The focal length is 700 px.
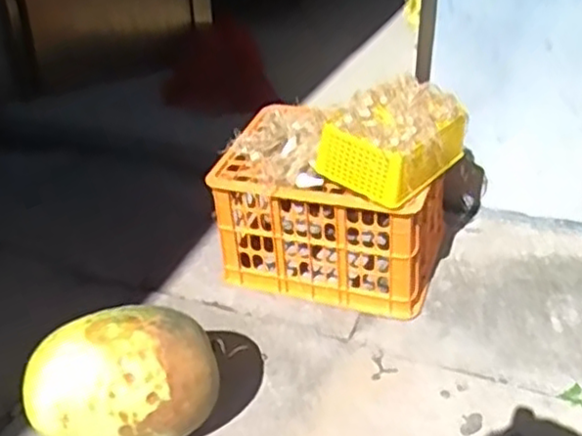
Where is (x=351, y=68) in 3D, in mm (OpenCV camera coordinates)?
(224, -552, 2589)

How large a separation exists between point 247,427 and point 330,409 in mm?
155

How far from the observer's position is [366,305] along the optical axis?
4.901 feet

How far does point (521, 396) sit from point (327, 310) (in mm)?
426

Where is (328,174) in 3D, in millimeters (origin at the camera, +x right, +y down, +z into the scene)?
(74, -87, 1390)

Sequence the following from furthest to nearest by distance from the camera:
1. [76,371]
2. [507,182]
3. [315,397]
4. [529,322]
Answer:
[507,182] > [529,322] > [315,397] > [76,371]

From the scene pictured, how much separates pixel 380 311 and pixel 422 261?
15.8 cm

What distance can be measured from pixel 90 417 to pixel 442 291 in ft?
2.629

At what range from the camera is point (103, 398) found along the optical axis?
106.5 centimetres

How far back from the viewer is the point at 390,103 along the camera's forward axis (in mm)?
1390

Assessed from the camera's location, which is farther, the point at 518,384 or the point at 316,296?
the point at 316,296

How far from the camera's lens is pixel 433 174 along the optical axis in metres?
1.358

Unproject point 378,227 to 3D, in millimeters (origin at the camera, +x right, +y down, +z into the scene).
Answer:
(173, 18, 1390)

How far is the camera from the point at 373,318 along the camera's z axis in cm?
146.9

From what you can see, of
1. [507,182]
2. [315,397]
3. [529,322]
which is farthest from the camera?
[507,182]

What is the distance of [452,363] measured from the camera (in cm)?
137.2

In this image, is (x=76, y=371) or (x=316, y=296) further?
(x=316, y=296)

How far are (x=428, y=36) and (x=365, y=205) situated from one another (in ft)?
1.584

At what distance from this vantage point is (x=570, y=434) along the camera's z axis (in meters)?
1.208

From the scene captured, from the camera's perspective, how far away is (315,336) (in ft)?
4.727

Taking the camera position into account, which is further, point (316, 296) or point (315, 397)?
point (316, 296)

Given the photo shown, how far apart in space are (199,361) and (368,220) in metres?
0.456

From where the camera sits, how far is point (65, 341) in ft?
3.675
